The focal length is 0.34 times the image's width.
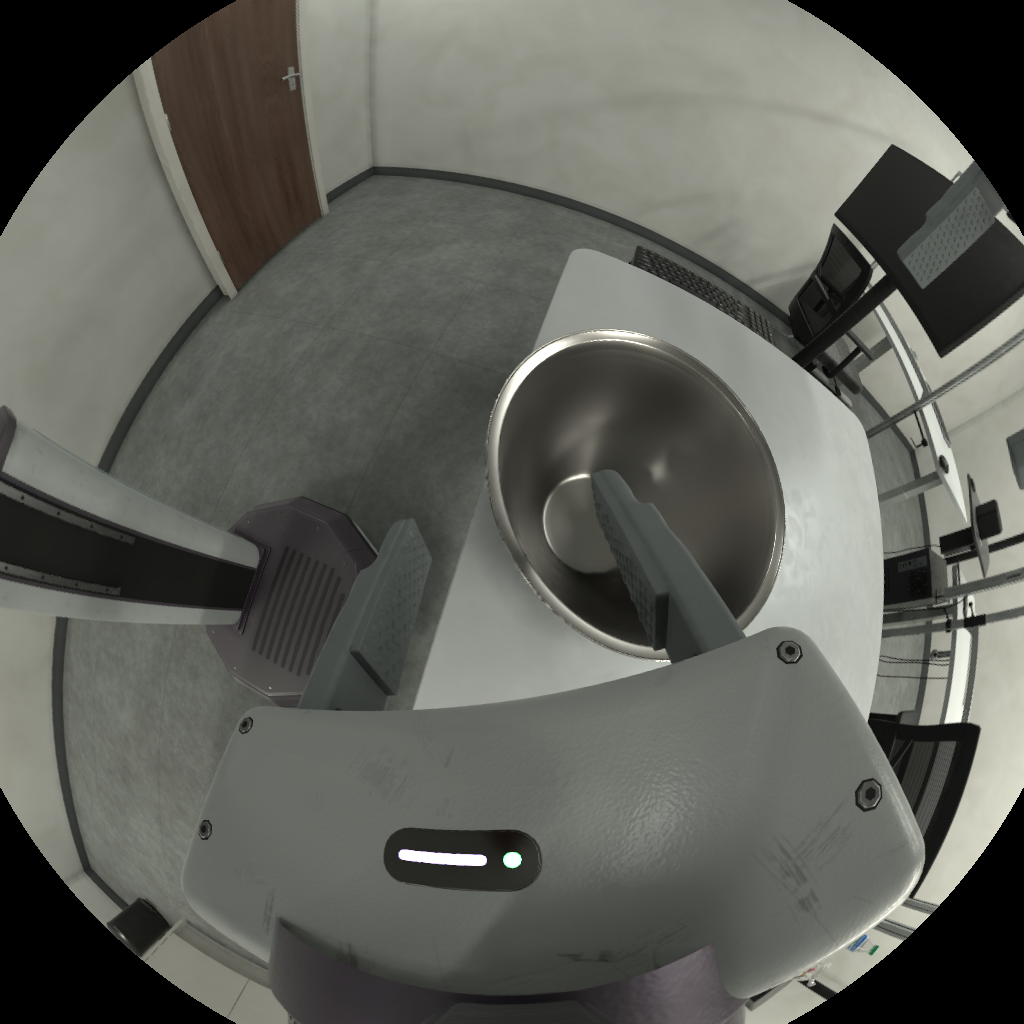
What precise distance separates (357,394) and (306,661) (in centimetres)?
88.3

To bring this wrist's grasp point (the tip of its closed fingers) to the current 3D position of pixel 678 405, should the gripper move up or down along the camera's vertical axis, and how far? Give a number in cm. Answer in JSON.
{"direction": "up", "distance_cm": 8.2}

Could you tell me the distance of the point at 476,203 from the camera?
5.200ft

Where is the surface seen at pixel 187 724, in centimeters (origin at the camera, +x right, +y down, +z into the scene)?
(-113.5, 74.3, 67.9)

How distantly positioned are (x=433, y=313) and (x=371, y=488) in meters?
0.78

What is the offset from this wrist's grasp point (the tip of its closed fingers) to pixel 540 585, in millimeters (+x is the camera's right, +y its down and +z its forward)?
(15, 32, 4)

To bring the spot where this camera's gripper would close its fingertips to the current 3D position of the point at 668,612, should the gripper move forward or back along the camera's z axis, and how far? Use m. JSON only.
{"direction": "back", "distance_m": 0.072}

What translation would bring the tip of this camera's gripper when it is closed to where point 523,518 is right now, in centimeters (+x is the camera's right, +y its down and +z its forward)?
(1.1, 0.5, 11.0)

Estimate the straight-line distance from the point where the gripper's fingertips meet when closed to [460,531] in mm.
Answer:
902

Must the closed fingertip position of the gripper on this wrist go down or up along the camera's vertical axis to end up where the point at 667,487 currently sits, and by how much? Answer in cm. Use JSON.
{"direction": "up", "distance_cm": 2.1}

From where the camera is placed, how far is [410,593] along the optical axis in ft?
0.39

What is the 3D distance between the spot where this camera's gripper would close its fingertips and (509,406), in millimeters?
62

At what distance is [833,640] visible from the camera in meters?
0.31

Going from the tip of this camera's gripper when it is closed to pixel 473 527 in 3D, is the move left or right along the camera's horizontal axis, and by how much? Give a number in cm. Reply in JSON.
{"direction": "left", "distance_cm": 2.8}

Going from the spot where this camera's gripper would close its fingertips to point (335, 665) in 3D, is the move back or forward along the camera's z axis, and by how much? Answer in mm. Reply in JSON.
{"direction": "back", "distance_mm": 73}

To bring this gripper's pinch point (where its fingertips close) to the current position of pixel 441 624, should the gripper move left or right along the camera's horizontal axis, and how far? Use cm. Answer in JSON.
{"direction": "left", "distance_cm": 5.1}

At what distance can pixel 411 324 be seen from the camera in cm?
122.1

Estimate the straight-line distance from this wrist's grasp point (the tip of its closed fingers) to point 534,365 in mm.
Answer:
91

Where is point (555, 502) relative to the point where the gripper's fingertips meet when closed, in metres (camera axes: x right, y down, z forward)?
(0.039, -0.008, 0.146)

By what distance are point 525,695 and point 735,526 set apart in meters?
0.20
